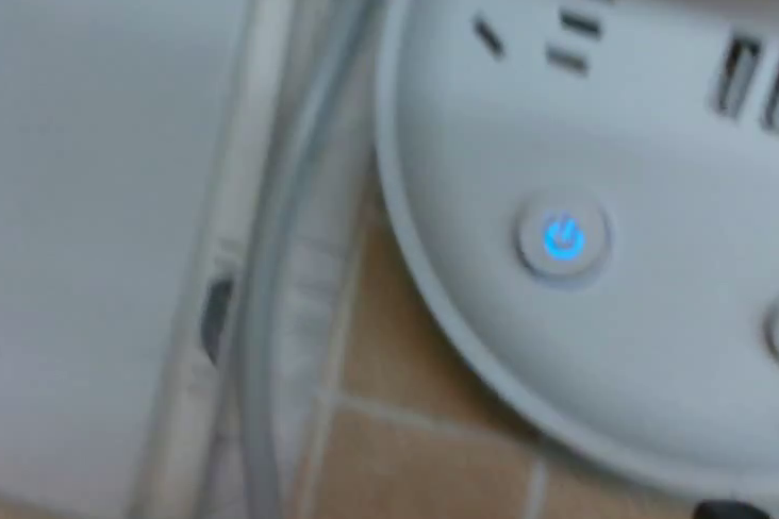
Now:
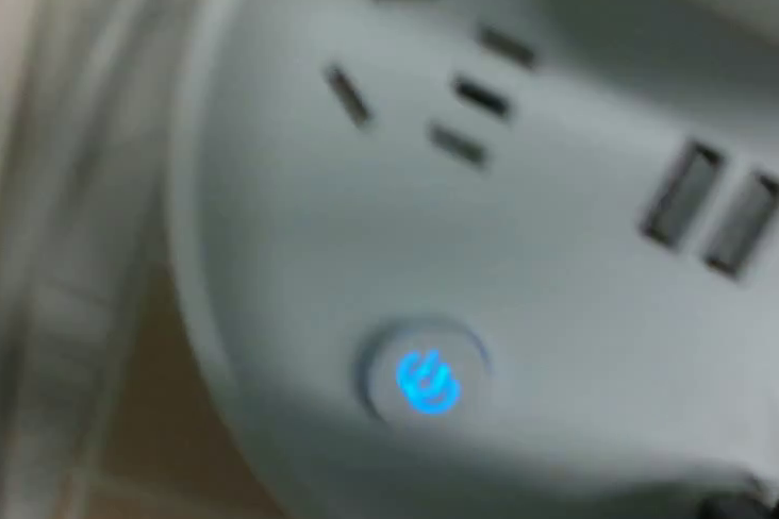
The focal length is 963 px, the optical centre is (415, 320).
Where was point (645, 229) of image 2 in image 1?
[712, 107]
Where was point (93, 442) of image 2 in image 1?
[333, 365]
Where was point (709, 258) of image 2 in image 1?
[764, 124]
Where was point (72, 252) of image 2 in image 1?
[315, 221]
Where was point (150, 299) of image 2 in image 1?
[369, 250]
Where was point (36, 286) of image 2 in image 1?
[292, 246]
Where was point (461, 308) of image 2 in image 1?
[581, 184]
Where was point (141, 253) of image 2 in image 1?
[361, 217]
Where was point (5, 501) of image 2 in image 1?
[273, 415]
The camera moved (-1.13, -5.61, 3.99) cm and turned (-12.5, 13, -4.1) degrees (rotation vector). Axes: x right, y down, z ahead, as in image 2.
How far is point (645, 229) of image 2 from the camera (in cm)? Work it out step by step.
Match in image 1: (712, 107)
Lens distortion: small
Without the rotation = (712, 107) rotated by (12.5, -13, 4.1) degrees = (519, -98)
Disparity in y = -98 - 229 = -327 px
Pixels from centre = -98 - 320 = -418 px
Depth = (focal length · move down - pixels from centre · move ahead) / disparity = (963 · (-5.61) - (-418) · 3.99) / (-327) = (-5402.43 - (-1667.82)) / (-327) = -3734.61 / (-327) = 11.4 cm
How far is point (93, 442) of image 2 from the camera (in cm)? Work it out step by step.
Match in image 1: (333, 365)
Lens distortion: small
Without the rotation = (333, 365) rotated by (12.5, -13, 4.1) degrees = (105, 135)
Disparity in y = 135 - 442 = -307 px
Pixels from centre = 135 - 320 = -185 px
Depth = (focal length · move down - pixels from centre · move ahead) / disparity = (963 · (-5.61) - (-185) · 3.99) / (-307) = (-5402.43 - (-738.15)) / (-307) = -4664.28 / (-307) = 15.2 cm
